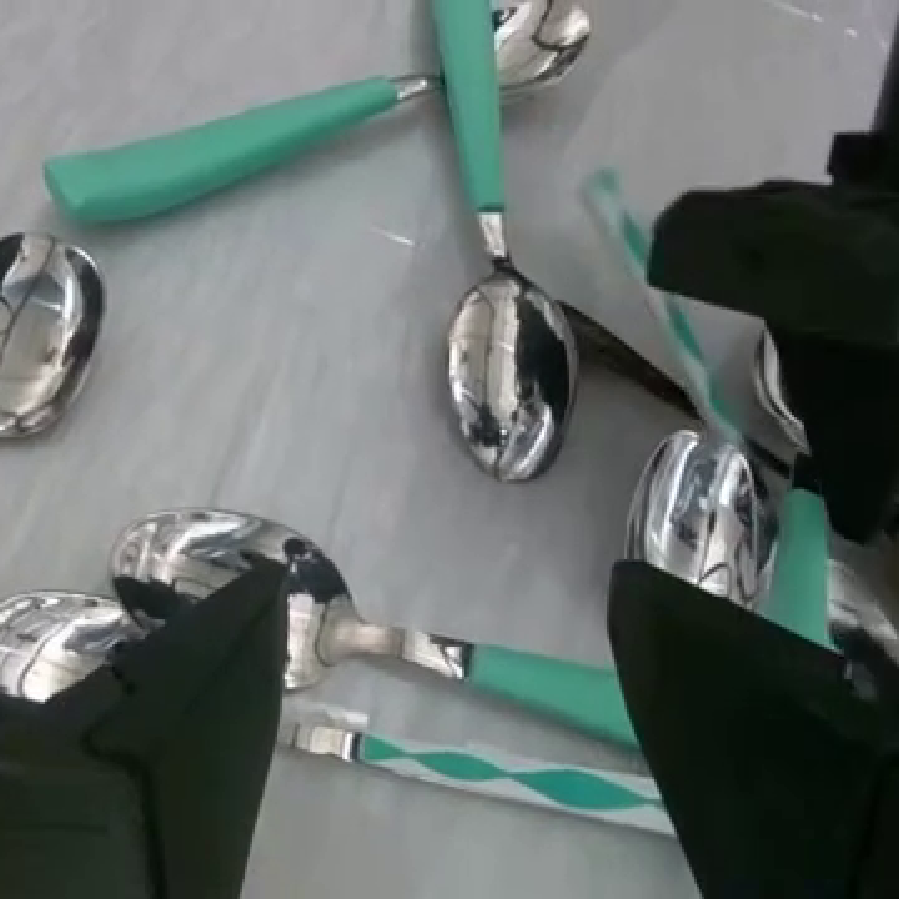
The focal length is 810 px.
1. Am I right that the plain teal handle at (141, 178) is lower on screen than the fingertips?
No.
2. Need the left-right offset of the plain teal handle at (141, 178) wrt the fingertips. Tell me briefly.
Estimate: 71 millimeters to the left.
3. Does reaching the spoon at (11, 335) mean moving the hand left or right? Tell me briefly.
Left, I think.
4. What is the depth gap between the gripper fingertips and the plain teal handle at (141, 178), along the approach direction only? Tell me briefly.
130 millimeters forward.
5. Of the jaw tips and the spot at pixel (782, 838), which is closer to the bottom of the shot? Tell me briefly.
The spot at pixel (782, 838) is nearer the bottom of the shot than the jaw tips.
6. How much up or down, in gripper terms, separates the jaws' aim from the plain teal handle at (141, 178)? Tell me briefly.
49 millimeters up in the tool frame.
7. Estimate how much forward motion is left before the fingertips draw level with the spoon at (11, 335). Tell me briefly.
About 86 millimeters along the axis.
